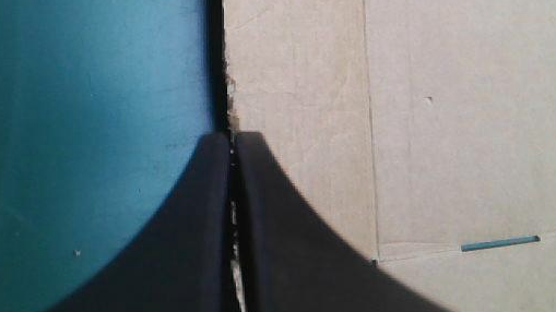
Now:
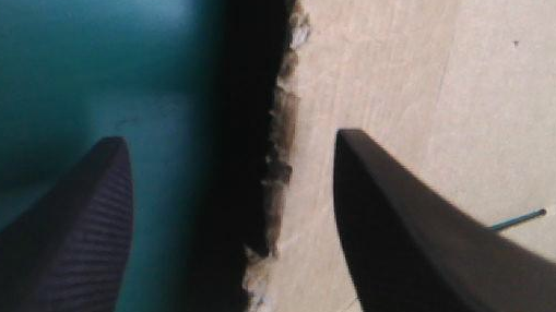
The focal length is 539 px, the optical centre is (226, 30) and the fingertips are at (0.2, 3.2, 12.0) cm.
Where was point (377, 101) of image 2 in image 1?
[298, 123]
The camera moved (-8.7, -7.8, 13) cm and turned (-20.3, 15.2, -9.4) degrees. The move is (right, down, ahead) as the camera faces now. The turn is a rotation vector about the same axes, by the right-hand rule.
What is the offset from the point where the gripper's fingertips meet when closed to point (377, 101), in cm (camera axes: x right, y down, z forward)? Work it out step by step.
Match in image 1: (298, 123)
Lens distortion: small
Corrected for the turn = (298, 123) rotated by (20.3, -15.2, 9.4) degrees = (153, -72)
Parallax in x = 153 - 377 = -224 px
Pixels from centre = 153 - 226 = -73 px
Depth = (focal length * move right - pixels from centre * move ahead) / parallax = (539 * (-8.7) - (-73) * 13) / (-224) = (-4689.3 - (-949)) / (-224) = -3740.3 / (-224) = 16.7 cm
Right of the camera = (x - centre x) * depth / focal length = (377 - 226) * 16.7 / 539 = 4.7 cm
Down from the camera = (y - centre y) * depth / focal length = (101 - 30) * 16.7 / 539 = 2.2 cm
From the fingertips = (right, down, depth) - fingertips = (4.7, 2.2, 16.7) - (0.2, 3.2, 12.0) = (4.5, -1.0, 4.7) cm
Would closing now pinch that exact spot? no
